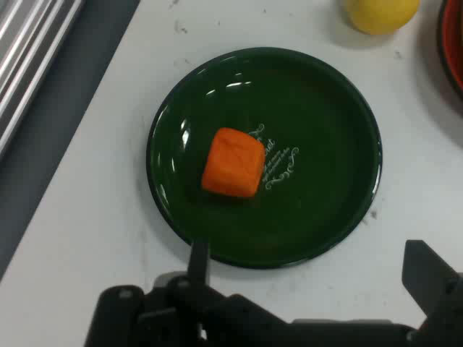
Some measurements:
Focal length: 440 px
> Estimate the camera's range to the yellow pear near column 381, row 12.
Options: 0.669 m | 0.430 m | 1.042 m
0.430 m
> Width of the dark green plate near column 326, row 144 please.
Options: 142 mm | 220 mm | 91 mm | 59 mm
220 mm
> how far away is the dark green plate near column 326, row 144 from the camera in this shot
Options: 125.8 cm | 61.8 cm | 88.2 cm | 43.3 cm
43.3 cm
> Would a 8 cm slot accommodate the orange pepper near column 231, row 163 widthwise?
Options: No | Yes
Yes
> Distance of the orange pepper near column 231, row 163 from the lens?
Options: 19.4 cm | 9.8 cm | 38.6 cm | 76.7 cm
38.6 cm
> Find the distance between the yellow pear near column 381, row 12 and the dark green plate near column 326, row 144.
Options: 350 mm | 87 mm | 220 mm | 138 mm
138 mm
